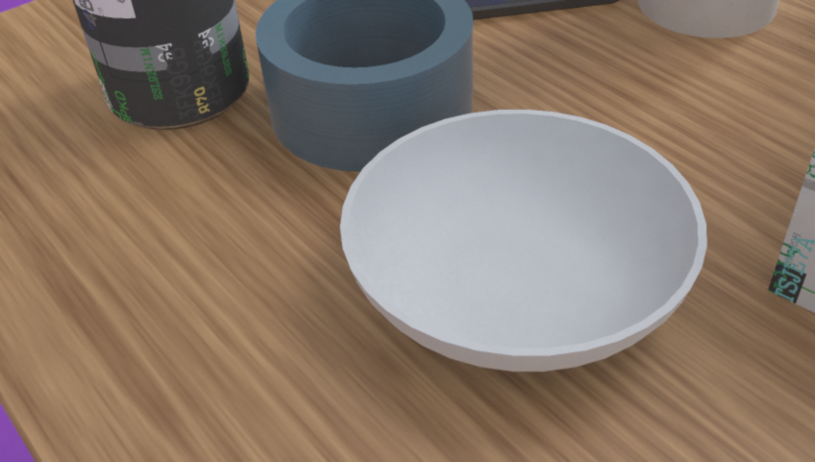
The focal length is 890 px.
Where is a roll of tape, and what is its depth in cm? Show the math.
Position in the image: (362, 99)
Edges: (264, 86), (472, 86)
Size in pixels = 472 − 264 = 208 px
Real size ≈ 9.6 cm
Depth = focal length × real size ÷ size in pixels = 890 × 9.6 ÷ 208 = 41.1 cm
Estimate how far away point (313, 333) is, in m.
0.342
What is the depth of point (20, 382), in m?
0.331
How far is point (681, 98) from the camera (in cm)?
44.3
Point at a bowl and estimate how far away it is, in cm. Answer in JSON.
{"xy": [523, 239], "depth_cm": 36.9}
